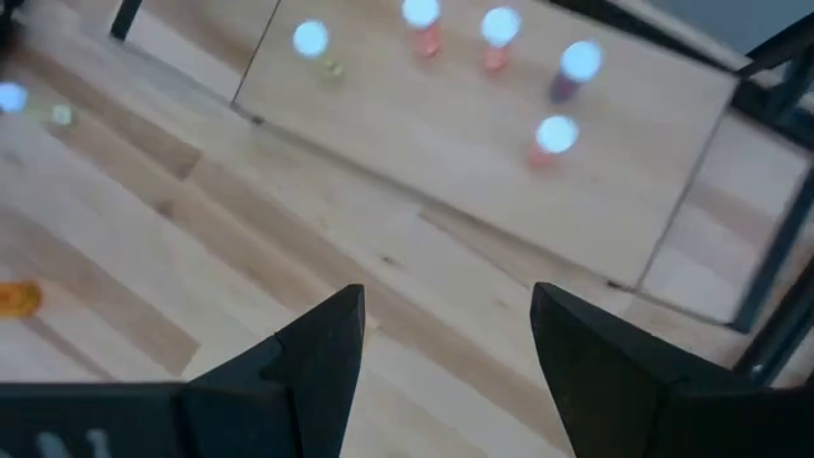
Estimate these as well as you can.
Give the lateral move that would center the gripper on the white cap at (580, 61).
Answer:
That's 112 millimeters right.
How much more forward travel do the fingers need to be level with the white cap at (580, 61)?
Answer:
About 227 millimeters along the axis.
